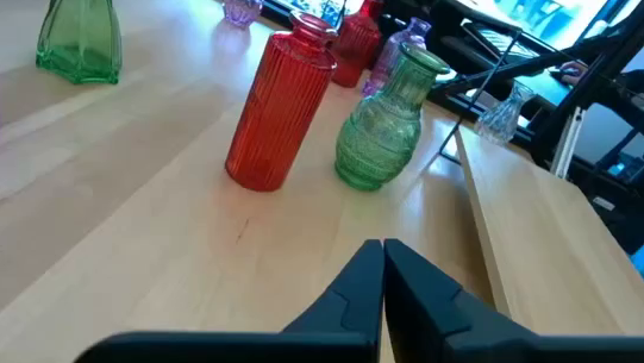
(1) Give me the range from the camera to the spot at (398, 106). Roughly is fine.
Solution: 33 cm
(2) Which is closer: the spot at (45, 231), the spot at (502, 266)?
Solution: The spot at (45, 231)
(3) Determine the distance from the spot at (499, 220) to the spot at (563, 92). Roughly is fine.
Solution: 44 cm
